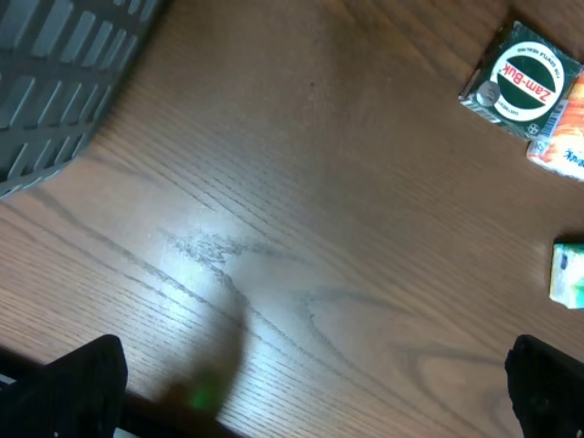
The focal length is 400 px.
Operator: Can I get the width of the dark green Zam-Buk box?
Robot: 7 cm
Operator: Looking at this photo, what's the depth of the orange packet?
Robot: 29 cm
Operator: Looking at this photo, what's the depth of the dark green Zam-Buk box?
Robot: 29 cm
